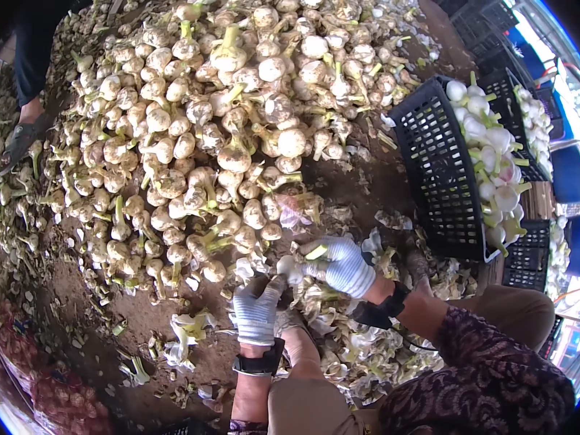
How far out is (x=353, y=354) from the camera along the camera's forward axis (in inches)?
16.98

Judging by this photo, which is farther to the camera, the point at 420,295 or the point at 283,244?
the point at 283,244

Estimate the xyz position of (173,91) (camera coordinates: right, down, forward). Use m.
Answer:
(-0.221, -0.246, 0.338)

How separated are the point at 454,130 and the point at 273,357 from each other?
56.2 centimetres

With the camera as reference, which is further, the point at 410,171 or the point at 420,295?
the point at 410,171

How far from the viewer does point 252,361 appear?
0.879 feet

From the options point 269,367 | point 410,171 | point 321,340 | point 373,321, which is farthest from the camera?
point 410,171

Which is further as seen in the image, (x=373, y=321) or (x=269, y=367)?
(x=373, y=321)

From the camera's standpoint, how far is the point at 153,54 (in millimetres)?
294

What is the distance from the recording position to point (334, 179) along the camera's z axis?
1.743 feet

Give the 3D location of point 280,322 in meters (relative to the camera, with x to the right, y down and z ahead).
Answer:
(-0.021, 0.233, 0.458)

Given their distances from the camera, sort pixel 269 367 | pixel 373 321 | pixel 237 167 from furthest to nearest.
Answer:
pixel 237 167 > pixel 373 321 > pixel 269 367

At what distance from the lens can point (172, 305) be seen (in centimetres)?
44.3

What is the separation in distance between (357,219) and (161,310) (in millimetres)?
530

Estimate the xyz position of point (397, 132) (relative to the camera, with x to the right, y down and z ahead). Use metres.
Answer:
(0.312, -0.249, 0.562)

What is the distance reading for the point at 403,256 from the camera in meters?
0.544

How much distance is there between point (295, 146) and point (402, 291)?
1.048ft

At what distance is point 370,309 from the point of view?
0.321 meters

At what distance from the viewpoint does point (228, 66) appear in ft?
1.100

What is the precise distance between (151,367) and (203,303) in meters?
0.275

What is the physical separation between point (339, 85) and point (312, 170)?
212 mm

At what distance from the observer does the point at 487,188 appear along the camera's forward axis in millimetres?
357

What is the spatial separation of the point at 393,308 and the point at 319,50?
0.514 meters
